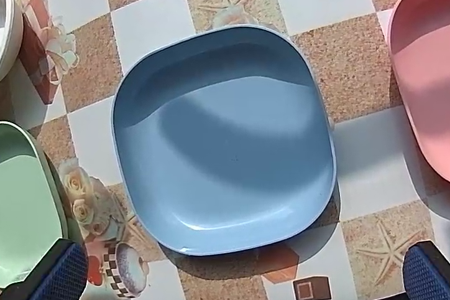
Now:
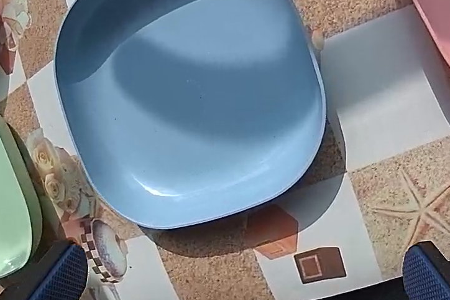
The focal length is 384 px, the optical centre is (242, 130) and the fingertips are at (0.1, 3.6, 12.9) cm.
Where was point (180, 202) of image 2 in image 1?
[208, 235]
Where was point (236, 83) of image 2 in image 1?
[264, 148]
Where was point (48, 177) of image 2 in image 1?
[78, 201]
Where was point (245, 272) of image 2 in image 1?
[252, 293]
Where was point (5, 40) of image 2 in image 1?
[46, 72]
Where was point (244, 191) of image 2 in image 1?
[263, 231]
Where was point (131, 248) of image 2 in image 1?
[153, 269]
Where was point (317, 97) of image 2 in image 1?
[329, 168]
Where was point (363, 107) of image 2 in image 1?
[357, 176]
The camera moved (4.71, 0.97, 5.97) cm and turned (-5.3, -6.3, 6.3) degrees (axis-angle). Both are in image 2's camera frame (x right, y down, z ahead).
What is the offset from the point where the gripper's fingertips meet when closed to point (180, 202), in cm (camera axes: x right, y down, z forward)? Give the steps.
Same point in image 1: (208, 235)
Lens distortion: small
Corrected for the turn = (208, 235) rotated by (5.3, 6.3, -6.3) degrees = (260, 198)
Parallax in x = 260 - 180 = 80 px
Pixels from centre = 260 - 242 = 18 px
Depth = (focal length * move right - pixels from centre * move ahead) / parallax = (384 * 4.71 - 18 * 5.97) / 80 = (1808.64 - 107.46) / 80 = 1701.18 / 80 = 21.3 cm
Right of the camera = (x - centre x) * depth / focal length = (180 - 242) * 21.3 / 384 = -3.4 cm
Down from the camera = (y - centre y) * depth / focal length = (202 - 130) * 21.3 / 384 = 4.0 cm
Offset = (right, down, depth) - fingertips = (-3.4, 4.0, 21.3) - (0.1, 3.6, 12.9) = (-3.5, 0.4, 8.4) cm
Between the fingers? no
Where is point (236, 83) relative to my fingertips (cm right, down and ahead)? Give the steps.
Same point in image 1: (264, 148)
Lens distortion: small
Corrected for the turn = (264, 148) rotated by (5.3, 6.3, -6.3) degrees = (307, 108)
Parallax in x = 307 - 236 = 71 px
Pixels from centre = 307 - 242 = 65 px
Depth = (focal length * move right - pixels from centre * move ahead) / parallax = (384 * 4.71 - 65 * 5.97) / 71 = (1808.64 - 388.05) / 71 = 1420.59 / 71 = 20.0 cm
Right of the camera = (x - centre x) * depth / focal length = (236 - 242) * 20.0 / 384 = -0.3 cm
Down from the camera = (y - centre y) * depth / focal length = (83 - 130) * 20.0 / 384 = -2.4 cm
Offset = (right, down, depth) - fingertips = (-0.3, -2.4, 20.0) - (0.1, 3.6, 12.9) = (-0.4, -6.0, 7.1) cm
Between the fingers? no
